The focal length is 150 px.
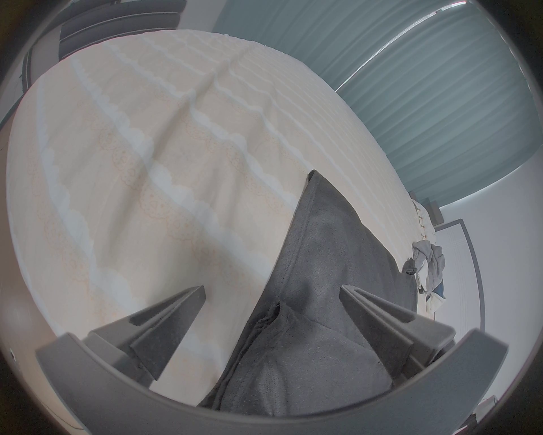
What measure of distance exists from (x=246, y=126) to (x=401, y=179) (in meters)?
1.824

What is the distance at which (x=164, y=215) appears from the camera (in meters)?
0.089

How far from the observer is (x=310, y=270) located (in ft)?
0.441

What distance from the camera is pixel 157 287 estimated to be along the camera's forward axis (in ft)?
0.235

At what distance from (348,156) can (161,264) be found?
15.47 inches

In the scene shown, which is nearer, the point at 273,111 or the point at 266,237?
the point at 266,237

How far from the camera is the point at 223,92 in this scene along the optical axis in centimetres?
16.4

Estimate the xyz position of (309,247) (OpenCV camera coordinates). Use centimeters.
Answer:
(4.0, 3.0, 14.5)

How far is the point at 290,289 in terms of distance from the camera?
11.9 centimetres

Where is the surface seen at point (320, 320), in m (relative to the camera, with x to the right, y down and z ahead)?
(0.048, 0.098, 0.119)

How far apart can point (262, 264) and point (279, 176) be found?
9.8cm

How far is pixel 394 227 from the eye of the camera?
14.35 inches

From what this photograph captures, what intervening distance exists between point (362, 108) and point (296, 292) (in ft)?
5.261

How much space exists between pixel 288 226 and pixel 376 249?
188mm

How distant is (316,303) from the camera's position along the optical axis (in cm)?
12.3

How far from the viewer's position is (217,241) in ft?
0.340

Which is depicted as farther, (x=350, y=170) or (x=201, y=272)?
(x=350, y=170)

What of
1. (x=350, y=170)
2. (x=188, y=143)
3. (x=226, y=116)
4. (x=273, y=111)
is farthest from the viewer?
(x=350, y=170)

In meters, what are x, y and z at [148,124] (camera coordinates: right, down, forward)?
(-0.109, -0.084, 0.094)

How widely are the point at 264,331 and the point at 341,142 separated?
40.9cm

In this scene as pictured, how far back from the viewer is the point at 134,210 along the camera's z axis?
0.077 m

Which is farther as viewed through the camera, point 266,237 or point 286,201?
point 286,201

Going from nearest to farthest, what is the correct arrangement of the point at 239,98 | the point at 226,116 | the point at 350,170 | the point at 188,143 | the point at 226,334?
1. the point at 226,334
2. the point at 188,143
3. the point at 226,116
4. the point at 239,98
5. the point at 350,170
